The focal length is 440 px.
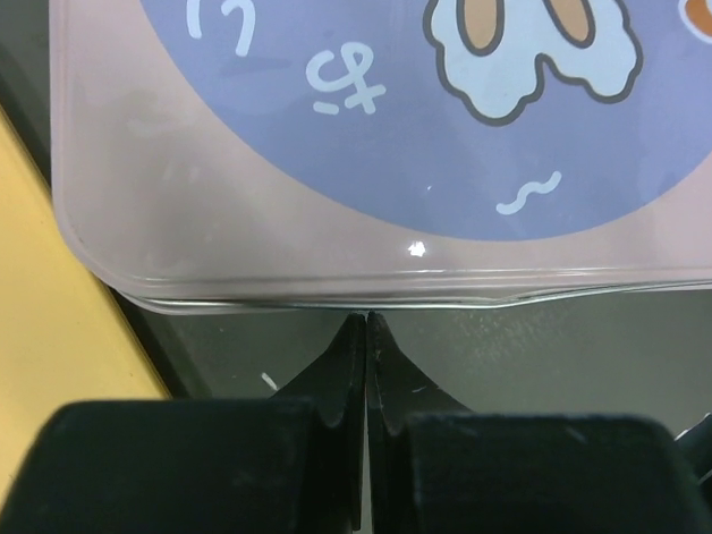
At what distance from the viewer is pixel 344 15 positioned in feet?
0.368

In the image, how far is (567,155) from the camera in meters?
0.112

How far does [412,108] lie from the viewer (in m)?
0.111

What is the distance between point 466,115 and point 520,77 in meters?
0.018

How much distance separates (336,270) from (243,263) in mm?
22

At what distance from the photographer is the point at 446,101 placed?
0.367ft

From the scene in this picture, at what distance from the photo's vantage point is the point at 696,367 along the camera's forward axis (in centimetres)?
17.9

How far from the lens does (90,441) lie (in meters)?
0.033

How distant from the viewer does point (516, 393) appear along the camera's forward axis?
0.539 ft

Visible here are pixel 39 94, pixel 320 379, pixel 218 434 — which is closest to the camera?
pixel 218 434

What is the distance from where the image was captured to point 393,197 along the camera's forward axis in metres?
0.109

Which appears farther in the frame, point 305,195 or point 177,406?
point 305,195

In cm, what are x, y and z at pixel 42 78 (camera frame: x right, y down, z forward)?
(-10.2, -6.1, 14.5)

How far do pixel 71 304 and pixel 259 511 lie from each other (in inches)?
5.58

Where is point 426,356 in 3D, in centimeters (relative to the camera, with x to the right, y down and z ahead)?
(2.6, 3.2, 15.9)

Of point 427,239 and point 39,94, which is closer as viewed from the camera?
point 427,239

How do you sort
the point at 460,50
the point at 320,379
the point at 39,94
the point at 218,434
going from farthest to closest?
the point at 39,94, the point at 460,50, the point at 320,379, the point at 218,434

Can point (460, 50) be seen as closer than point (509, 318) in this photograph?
Yes

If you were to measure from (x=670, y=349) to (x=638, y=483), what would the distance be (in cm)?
18.3

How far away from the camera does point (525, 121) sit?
0.369 feet

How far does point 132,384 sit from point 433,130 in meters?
0.124

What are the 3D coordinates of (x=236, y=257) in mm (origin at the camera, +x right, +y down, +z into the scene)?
(-29, -2, 108)

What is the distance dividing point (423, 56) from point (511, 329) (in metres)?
0.102
